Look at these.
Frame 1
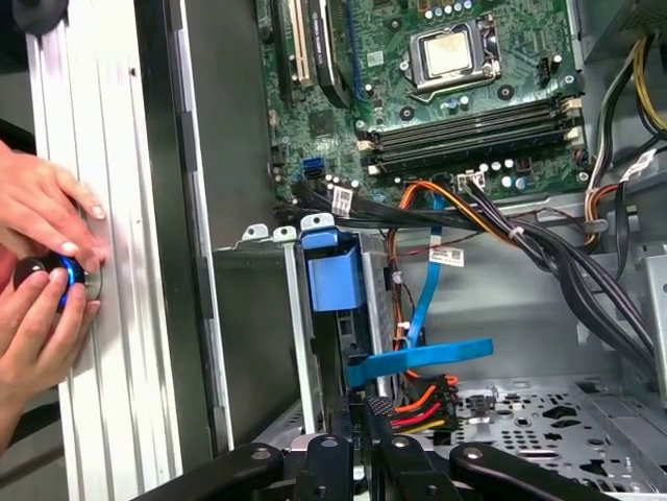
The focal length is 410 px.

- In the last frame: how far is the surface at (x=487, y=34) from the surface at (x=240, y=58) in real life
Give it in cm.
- 19.1 centimetres
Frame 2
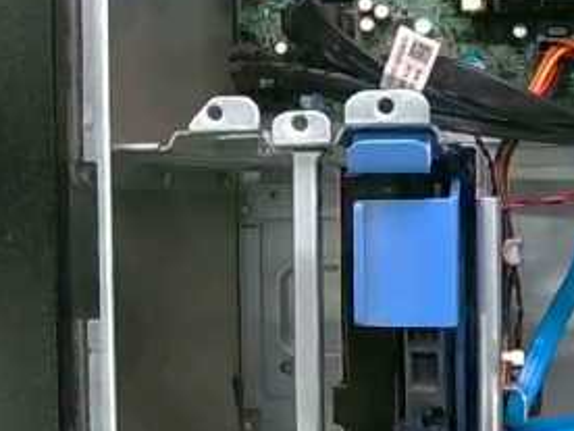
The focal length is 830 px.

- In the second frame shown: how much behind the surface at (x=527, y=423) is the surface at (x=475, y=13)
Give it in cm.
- 7.7 centimetres
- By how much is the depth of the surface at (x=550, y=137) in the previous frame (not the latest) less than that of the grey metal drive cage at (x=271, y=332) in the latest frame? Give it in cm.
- 5.2 centimetres
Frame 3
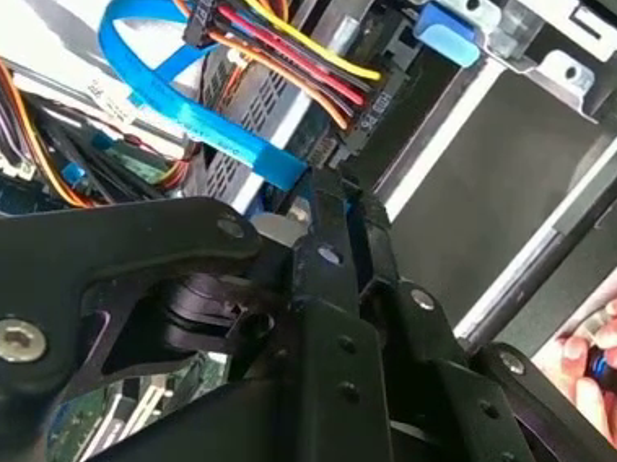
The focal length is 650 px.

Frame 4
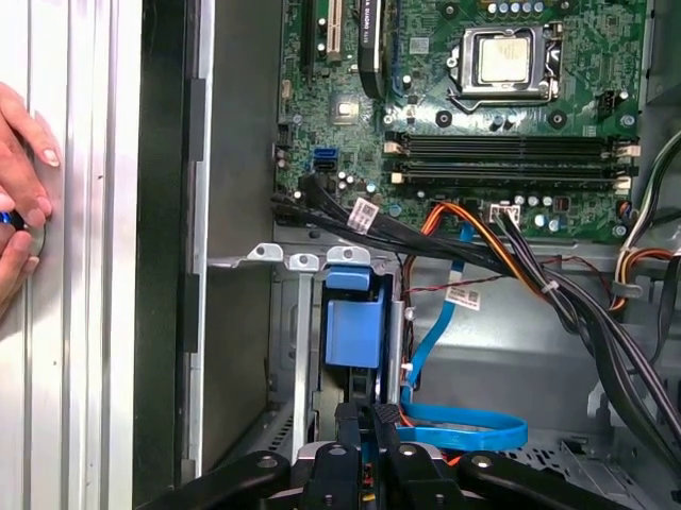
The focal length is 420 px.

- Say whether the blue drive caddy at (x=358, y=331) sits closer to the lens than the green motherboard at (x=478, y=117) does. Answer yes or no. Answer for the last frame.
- yes
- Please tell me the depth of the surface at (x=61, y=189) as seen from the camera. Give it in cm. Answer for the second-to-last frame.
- 27.2 centimetres
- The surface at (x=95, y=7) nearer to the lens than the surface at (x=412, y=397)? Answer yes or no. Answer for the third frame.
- no
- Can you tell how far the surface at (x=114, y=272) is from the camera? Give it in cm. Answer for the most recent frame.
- 36.8 centimetres
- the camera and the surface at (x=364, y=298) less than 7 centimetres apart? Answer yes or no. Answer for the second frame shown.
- no
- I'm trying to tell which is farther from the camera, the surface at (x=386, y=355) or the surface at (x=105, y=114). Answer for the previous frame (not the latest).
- the surface at (x=105, y=114)
